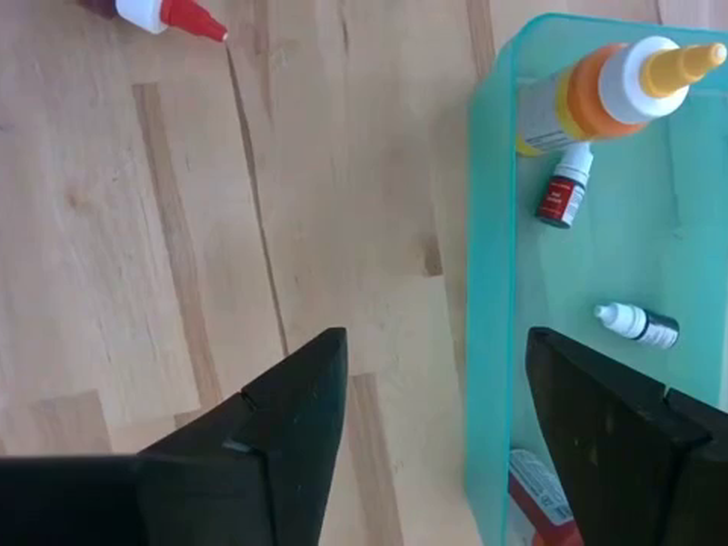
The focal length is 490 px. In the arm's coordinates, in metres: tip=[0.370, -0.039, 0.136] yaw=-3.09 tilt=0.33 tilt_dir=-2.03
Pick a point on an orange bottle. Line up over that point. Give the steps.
Orange bottle: at (596, 100)
Going straight down, the gripper lands at: (373, 287)
Error right in the image ≈ 0.075 m
Error up in the image ≈ 0.076 m
Image right, in the arm's axes = (cos(yaw), sin(yaw)) = (cos(-3.09), sin(-3.09)) = (-0.999, -0.052)
Image up, in the arm's axes = (-sin(yaw), cos(yaw)) = (0.052, -0.999)
Move = error right × image right + error up × image up = 0.075 × (-0.999, -0.052) + 0.076 × (0.052, -0.999) = (-0.071, -0.080) m
Goal = tip + move = (0.370, -0.039) + (-0.071, -0.080) = (0.299, -0.119) m
Length of the move = √((-0.071)² + (-0.080)²) = 0.107 m
Lined up before the move (within 0.02 m)? 0.107 ≥ 0.02, so no
